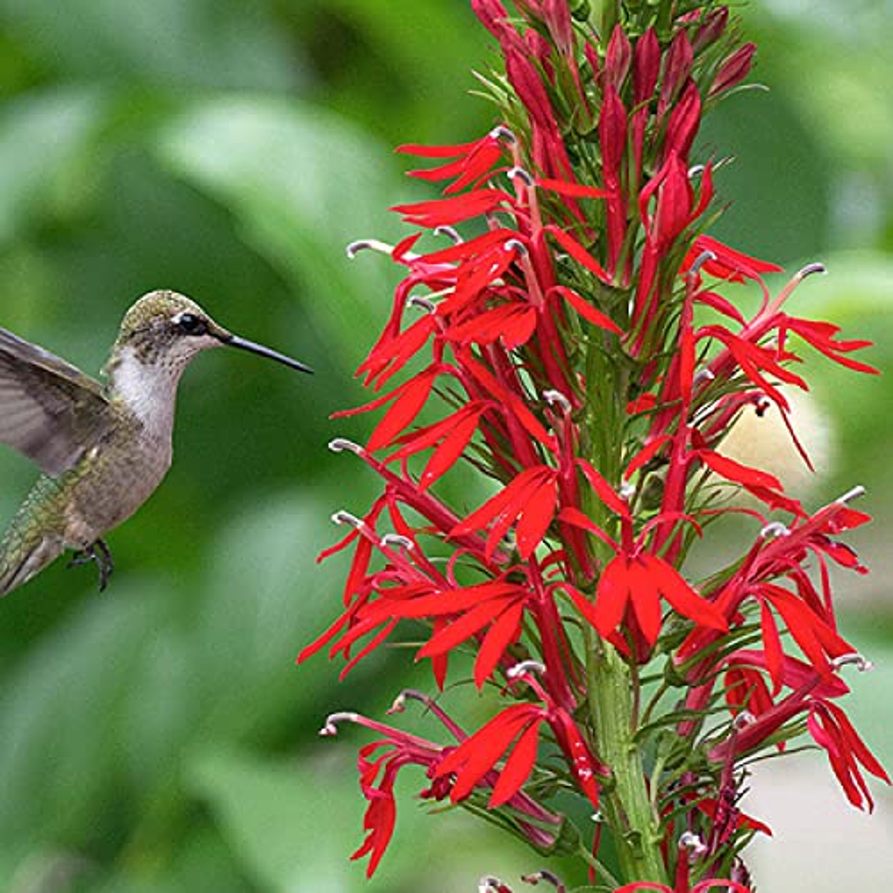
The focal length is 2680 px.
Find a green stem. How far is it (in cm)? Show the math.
Location: (602, 656)
Endpoints: (597, 345), (629, 881)
Size in the image = √((629 − 597)² + (881 − 345)²) = 537 px
Real size ≈ 9.8 cm
Distance = focal length × real size ÷ size in the image = 2680 × 9.8 ÷ 537 = 48.9 cm
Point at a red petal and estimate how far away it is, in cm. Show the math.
Location: (463, 627)
Endpoints: (417, 658), (509, 599)
Size in the image = √((509 − 417)² + (658 − 599)²) = 109 px
Real size ≈ 1.9 cm
Distance = focal length × real size ÷ size in the image = 2680 × 1.9 ÷ 109 = 46.7 cm
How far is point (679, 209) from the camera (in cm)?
47.8
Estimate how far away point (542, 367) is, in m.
0.49
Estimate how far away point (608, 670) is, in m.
0.49
